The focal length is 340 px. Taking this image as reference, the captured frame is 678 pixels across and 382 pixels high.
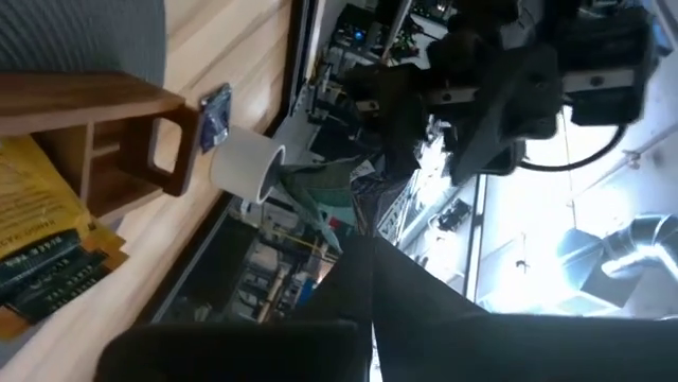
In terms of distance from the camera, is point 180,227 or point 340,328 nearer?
point 340,328

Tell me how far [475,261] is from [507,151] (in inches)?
157.24

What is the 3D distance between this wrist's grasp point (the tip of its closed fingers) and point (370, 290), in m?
0.04

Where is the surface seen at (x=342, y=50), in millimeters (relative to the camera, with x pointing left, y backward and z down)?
(-78, -4763, -1982)

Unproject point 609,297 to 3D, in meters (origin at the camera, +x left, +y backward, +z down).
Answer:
(-1.862, -2.327, 0.709)

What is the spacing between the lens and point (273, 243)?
3.11m

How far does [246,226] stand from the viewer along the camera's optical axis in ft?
8.11

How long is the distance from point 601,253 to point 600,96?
283.2 centimetres

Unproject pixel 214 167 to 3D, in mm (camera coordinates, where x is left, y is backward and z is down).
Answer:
(167, -468, -36)

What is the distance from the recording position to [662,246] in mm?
1989

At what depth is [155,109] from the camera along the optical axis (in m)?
0.22

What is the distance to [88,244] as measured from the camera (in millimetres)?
172

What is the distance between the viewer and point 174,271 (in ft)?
1.57

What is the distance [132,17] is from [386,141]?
191 mm

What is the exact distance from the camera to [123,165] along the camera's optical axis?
10.10 inches

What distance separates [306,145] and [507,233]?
3.44 metres

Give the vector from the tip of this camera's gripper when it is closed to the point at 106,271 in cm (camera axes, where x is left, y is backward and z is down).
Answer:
(13.2, -7.0, 2.2)

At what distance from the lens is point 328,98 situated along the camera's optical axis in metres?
5.07

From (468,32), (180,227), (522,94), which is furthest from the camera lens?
(180,227)

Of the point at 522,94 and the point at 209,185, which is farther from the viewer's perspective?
the point at 209,185

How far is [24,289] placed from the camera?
0.468 feet

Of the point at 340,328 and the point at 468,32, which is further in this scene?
the point at 468,32

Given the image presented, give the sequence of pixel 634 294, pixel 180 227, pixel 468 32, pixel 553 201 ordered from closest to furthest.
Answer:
1. pixel 468 32
2. pixel 180 227
3. pixel 634 294
4. pixel 553 201

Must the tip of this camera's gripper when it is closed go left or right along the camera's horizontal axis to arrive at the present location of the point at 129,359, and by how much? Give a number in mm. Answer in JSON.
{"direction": "left", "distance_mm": 32}

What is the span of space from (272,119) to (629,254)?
2538 millimetres

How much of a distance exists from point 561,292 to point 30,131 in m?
3.25

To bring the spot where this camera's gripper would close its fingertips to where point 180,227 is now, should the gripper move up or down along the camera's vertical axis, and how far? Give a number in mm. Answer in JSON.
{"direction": "down", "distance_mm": 26}
